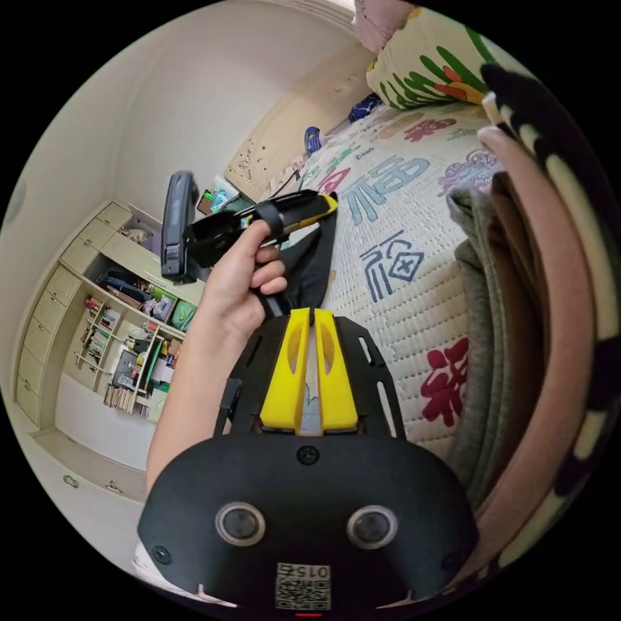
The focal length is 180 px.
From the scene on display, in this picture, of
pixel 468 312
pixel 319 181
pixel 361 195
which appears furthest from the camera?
pixel 319 181

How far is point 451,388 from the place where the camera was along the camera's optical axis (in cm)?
10.8

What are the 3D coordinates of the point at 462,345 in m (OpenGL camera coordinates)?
(0.118, -0.020, -0.113)

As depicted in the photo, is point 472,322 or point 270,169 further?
point 270,169

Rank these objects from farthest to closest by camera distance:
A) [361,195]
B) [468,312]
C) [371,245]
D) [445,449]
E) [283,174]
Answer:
[283,174], [361,195], [371,245], [468,312], [445,449]

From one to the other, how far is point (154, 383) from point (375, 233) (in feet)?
11.552

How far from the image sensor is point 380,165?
324 mm

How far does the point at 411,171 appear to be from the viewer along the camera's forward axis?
231 mm

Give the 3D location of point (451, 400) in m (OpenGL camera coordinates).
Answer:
(0.103, -0.060, -0.104)

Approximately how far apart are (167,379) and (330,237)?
3.421 m

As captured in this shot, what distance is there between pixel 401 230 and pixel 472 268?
115 mm

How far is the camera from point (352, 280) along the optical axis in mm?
236

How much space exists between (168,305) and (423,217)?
3543mm

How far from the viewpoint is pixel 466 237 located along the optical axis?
0.438ft

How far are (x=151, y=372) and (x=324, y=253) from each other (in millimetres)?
3271

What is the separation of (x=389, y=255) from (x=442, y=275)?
2.95 inches

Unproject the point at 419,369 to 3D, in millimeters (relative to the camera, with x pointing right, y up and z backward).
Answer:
(89, -41, -133)

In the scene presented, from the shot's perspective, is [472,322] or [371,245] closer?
[472,322]

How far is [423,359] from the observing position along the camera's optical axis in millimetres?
134

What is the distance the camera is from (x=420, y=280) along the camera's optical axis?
0.532 feet

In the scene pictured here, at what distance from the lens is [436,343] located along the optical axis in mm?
131

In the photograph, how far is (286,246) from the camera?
1.621 ft
